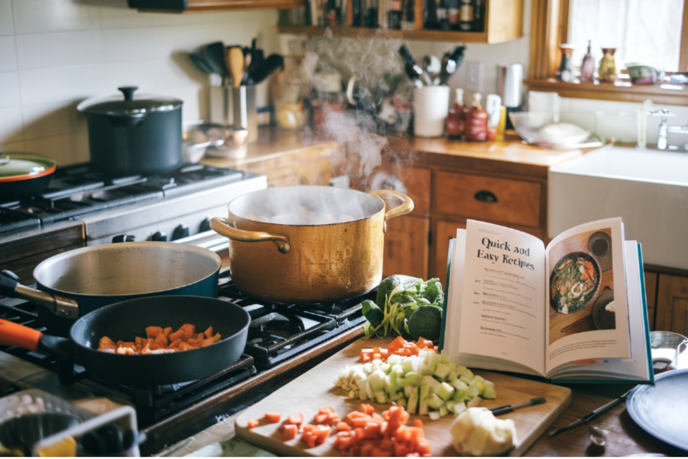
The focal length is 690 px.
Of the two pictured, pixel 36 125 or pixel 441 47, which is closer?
pixel 36 125

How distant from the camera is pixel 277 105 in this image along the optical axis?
12.4ft

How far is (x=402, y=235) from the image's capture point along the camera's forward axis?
10.6 feet

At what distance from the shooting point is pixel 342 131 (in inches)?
144

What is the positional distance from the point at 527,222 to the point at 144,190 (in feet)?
5.09

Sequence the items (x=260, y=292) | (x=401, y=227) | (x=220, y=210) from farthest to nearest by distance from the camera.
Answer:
(x=401, y=227)
(x=220, y=210)
(x=260, y=292)

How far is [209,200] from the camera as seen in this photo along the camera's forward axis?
2604mm

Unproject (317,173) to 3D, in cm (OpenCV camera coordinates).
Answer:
(-13, -27, 328)

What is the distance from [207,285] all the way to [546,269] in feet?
1.97

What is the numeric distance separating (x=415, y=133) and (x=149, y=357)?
273 centimetres

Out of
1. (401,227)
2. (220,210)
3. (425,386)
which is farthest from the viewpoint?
(401,227)

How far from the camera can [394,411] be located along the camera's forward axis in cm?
95

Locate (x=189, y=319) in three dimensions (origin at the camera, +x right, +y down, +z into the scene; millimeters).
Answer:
(-256, 149, 1143)

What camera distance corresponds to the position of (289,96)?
149 inches

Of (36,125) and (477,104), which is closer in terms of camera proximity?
(36,125)

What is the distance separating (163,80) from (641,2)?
226 cm

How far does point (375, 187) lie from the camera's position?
11.0 feet

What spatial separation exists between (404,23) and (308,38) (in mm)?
668

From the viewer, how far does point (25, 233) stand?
82.7 inches

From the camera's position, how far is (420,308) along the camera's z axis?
4.16 feet

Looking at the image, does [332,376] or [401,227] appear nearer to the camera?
[332,376]

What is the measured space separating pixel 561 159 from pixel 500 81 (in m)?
0.69

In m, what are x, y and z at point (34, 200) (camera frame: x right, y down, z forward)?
(-1.06, -0.10, 2.36)
